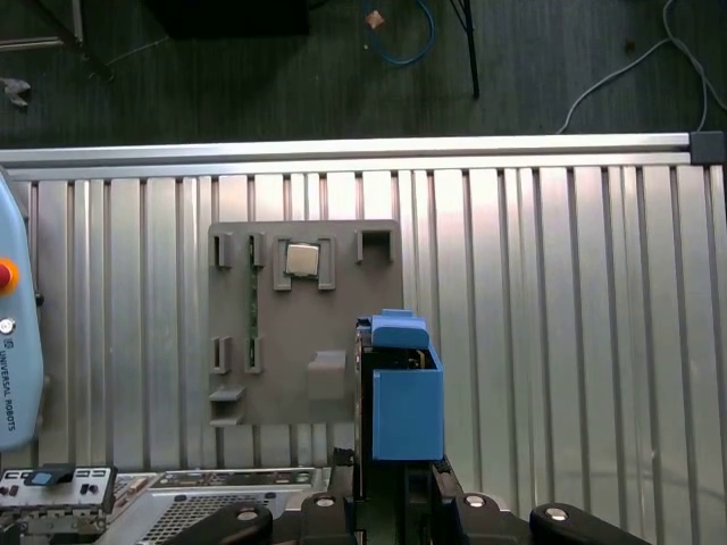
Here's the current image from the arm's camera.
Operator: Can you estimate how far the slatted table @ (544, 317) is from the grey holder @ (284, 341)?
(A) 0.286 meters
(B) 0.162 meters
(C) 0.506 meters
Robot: A
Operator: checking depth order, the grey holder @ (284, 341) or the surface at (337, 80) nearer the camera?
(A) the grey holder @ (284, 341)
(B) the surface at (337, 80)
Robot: A
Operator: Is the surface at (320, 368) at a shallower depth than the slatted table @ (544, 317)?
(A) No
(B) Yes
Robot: B
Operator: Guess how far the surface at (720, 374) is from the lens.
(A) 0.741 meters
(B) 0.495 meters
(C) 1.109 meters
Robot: B
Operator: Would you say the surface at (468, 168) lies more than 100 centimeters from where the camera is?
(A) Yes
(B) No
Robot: B
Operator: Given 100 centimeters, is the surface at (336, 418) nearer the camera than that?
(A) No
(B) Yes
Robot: B
